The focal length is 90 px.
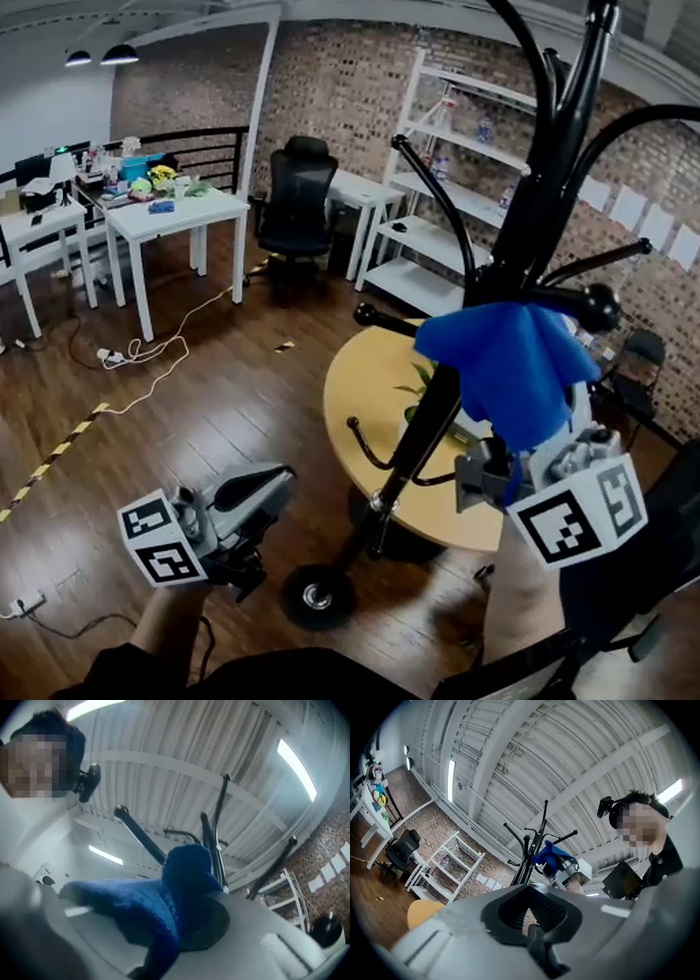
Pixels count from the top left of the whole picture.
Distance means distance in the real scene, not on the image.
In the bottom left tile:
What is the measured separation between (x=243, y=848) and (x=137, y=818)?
9.195 ft

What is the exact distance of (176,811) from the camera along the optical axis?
1712mm

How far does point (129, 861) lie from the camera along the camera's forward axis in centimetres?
340.0

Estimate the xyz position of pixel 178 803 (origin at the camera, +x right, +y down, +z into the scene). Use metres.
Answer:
(0.065, -0.666, 1.594)

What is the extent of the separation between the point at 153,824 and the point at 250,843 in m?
2.485

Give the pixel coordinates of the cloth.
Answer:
[161,905]

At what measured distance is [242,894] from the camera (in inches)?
88.03

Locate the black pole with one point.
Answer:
(211, 839)

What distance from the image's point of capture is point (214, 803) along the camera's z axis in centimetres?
148.0

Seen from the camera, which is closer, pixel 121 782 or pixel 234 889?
pixel 121 782

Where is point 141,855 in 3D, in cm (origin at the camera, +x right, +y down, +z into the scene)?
(-113.6, 54.1, 295.9)

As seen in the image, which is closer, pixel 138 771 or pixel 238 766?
pixel 238 766

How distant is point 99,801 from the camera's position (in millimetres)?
1733

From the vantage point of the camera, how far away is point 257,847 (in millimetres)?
1982

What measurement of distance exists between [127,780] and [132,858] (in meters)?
2.685

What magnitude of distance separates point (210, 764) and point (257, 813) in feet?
4.355

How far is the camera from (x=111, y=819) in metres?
2.072

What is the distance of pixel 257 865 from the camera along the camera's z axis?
1.918 m

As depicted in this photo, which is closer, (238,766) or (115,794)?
(238,766)
